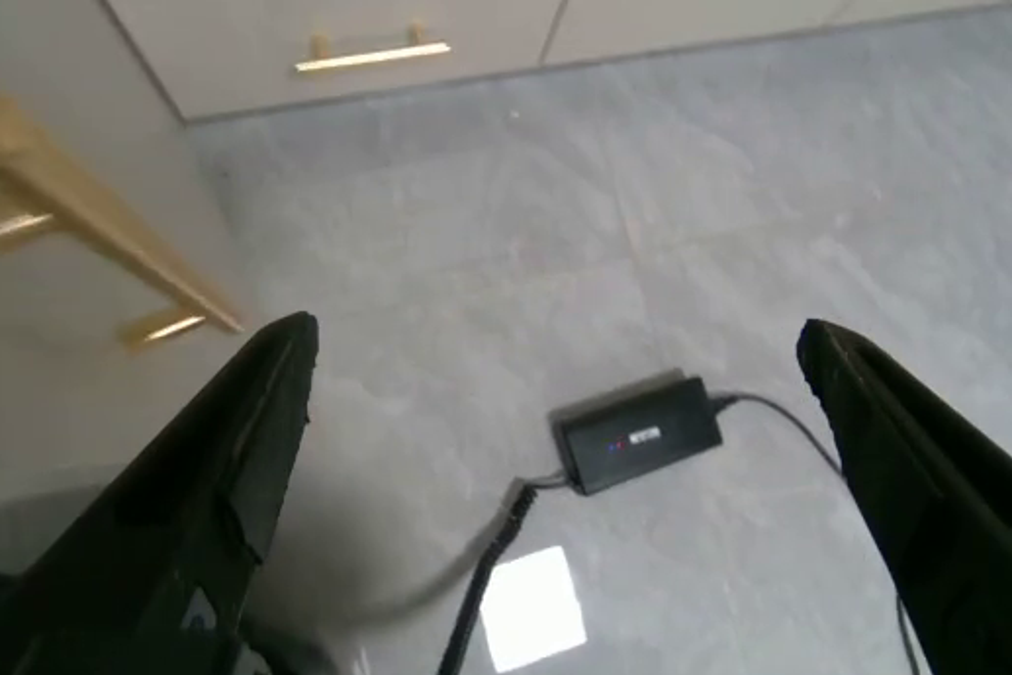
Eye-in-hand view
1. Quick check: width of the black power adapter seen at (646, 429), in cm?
10.6 centimeters or so.
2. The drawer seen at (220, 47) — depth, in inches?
Roughly 22.1 inches from the viewpoint.
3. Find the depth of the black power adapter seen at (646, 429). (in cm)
That's 85.0 centimeters.
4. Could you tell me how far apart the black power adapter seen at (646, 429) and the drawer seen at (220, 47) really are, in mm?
Estimated: 641 millimeters.
